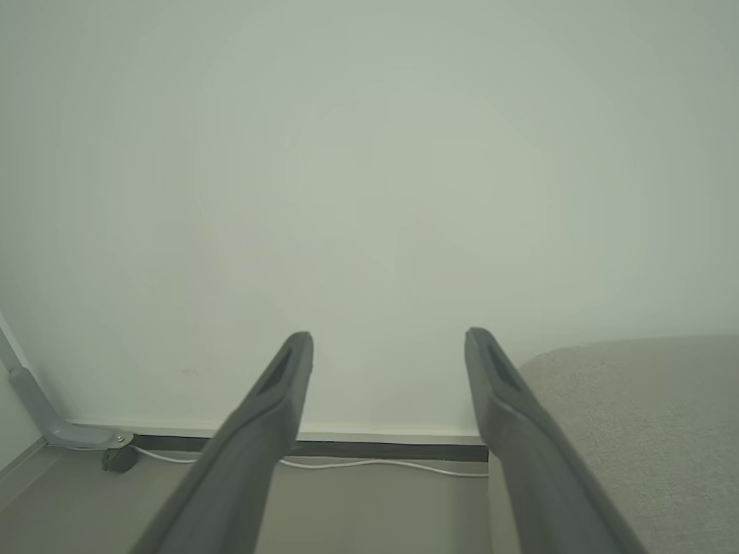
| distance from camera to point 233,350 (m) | 0.731 |
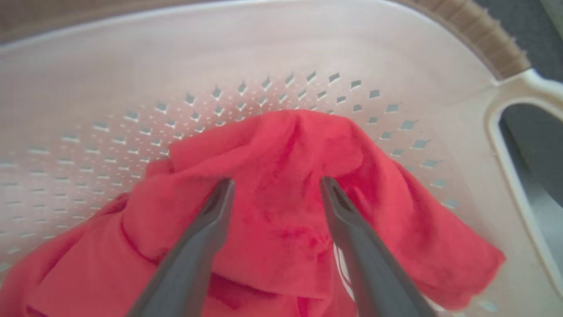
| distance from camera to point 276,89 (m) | 0.124 |
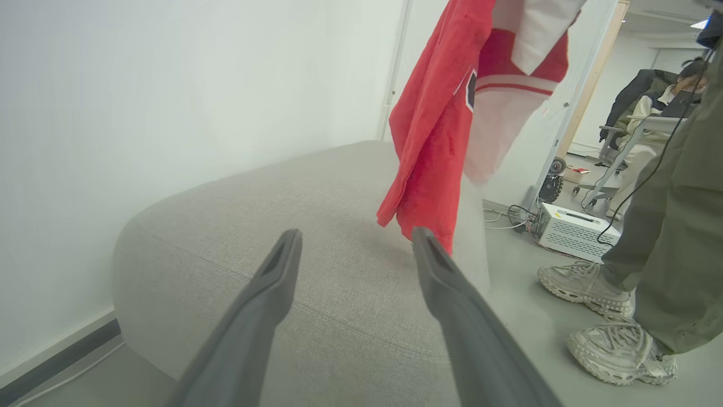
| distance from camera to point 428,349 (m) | 0.282 |
